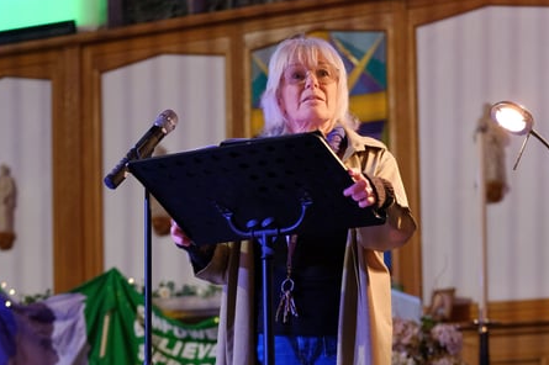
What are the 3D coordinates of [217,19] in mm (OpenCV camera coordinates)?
(-289, -832, 10841)

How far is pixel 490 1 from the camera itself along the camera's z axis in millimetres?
9869

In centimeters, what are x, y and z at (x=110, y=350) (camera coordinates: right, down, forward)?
(-66, 68, 864)

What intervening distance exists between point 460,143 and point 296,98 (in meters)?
4.93

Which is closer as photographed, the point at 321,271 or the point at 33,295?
the point at 321,271

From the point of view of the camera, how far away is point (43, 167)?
11362 millimetres

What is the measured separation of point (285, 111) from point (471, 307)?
4.72 metres

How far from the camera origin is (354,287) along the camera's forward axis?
15.4 ft

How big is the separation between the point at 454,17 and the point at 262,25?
3.77 feet

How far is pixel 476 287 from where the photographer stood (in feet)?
31.4

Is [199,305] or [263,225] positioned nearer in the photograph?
[263,225]

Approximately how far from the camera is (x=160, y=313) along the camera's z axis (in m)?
8.75

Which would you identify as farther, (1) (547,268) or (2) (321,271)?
(1) (547,268)

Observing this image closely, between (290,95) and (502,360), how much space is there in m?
4.64

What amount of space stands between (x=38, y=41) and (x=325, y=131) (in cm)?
662

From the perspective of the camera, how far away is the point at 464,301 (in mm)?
9644

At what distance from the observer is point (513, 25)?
32.0ft

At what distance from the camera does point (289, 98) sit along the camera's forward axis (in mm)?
4998

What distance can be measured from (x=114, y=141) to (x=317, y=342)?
6.49 metres

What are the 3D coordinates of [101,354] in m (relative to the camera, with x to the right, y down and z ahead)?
(-0.70, 0.70, 8.64)

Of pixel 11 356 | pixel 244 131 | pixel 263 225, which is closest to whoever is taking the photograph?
pixel 263 225

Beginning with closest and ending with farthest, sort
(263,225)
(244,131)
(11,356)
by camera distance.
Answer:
(263,225) < (11,356) < (244,131)

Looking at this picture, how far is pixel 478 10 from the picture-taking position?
991cm
